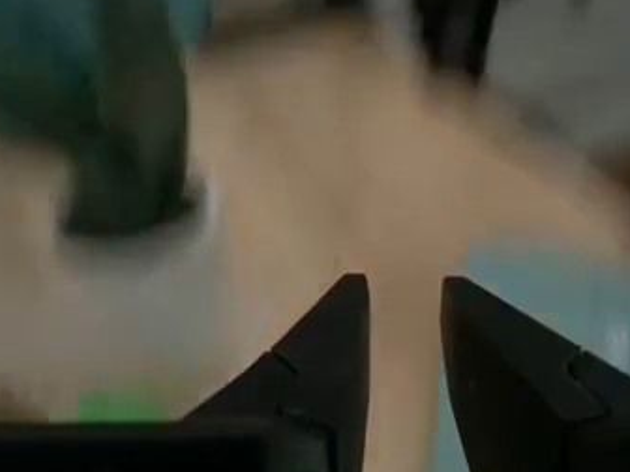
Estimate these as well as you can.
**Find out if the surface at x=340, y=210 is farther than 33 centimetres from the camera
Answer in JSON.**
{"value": true}

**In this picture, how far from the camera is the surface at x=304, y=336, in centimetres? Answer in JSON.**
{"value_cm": 8.0}

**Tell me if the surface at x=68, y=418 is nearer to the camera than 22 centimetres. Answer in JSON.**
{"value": false}

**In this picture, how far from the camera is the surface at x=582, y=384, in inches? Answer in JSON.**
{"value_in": 2.6}

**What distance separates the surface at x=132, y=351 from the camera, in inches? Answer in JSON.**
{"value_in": 14.9}

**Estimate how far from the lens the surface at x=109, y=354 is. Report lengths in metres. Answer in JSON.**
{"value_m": 0.378}

